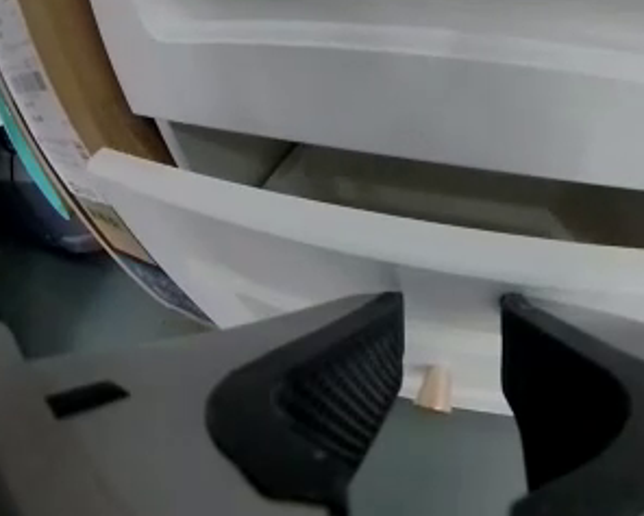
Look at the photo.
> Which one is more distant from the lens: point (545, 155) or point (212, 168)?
point (212, 168)
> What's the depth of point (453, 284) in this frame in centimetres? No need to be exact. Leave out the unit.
11
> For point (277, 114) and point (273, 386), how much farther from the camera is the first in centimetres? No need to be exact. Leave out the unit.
6
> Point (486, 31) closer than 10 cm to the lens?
Yes
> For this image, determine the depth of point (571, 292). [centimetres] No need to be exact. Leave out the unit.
9
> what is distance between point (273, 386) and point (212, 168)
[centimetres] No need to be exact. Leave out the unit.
21
